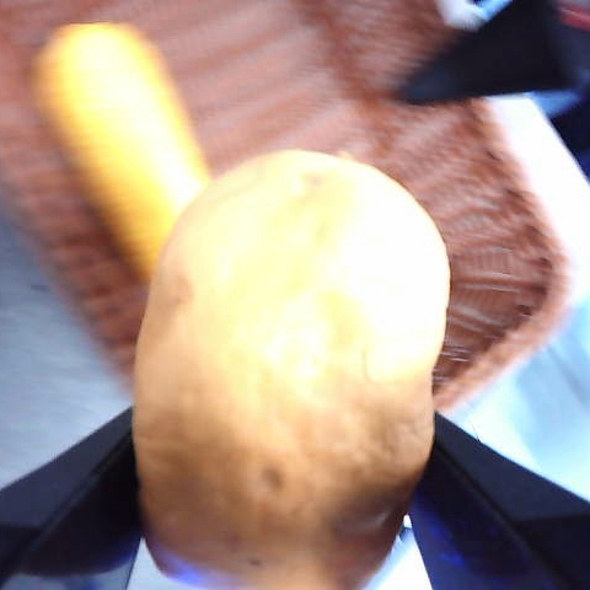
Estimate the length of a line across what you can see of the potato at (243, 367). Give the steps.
Actual size: about 5.6 cm
Endpoints: (136, 355), (431, 388)
Size in pixels = sqrt((431 - 136)^2 + (388 - 355)^2) = 297 px
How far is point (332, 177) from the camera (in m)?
0.099
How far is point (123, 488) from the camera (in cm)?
11.9
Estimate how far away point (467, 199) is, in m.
0.328
